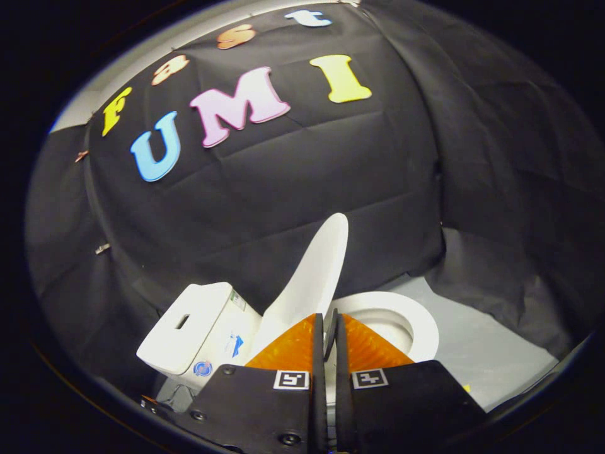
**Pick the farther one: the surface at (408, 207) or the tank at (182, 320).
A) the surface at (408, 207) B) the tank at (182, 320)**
A)

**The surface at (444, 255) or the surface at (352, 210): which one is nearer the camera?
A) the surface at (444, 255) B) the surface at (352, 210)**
B)

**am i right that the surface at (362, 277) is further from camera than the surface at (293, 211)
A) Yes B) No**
A)

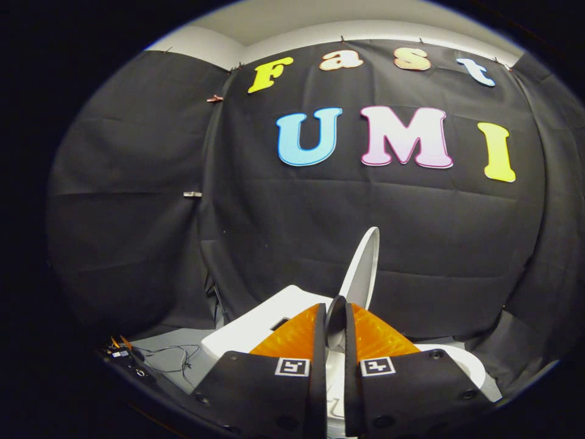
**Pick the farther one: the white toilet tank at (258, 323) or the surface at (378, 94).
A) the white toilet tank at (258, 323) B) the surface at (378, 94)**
B)

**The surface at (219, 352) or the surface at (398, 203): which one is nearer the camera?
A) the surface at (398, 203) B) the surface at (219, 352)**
B)

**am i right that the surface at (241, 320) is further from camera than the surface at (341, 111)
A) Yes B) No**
B)

